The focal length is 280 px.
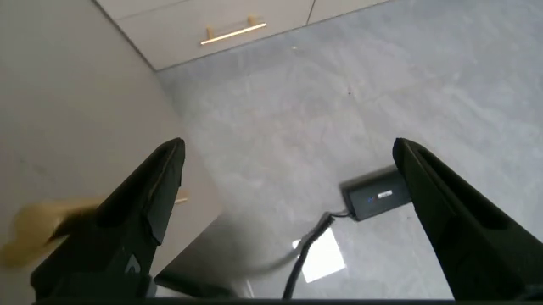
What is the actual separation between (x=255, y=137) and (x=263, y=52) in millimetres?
256

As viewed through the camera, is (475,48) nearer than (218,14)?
No

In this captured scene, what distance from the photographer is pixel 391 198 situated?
756 mm

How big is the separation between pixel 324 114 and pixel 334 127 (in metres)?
0.047

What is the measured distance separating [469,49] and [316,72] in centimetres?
47.6

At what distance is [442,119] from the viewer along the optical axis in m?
0.814

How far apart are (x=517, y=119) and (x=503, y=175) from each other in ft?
0.573

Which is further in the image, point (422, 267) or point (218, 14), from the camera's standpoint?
point (422, 267)

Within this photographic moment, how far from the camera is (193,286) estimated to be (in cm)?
72.8

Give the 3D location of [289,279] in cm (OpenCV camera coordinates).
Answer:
(5.1, 34.3, 74.3)

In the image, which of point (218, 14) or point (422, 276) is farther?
point (422, 276)

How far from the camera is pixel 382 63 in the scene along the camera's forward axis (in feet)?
2.740

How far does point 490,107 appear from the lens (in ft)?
2.729

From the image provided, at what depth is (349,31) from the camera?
2.787ft

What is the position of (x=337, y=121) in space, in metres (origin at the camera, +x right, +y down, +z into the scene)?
(0.191, -0.084, 0.801)

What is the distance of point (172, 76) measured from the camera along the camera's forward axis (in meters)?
0.785

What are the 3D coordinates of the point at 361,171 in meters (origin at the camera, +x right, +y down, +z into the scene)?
(0.254, 0.058, 0.786)

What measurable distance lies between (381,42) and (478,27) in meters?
0.301

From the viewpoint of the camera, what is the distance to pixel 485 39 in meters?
0.849

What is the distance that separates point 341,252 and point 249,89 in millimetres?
520

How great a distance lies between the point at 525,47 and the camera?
0.845m
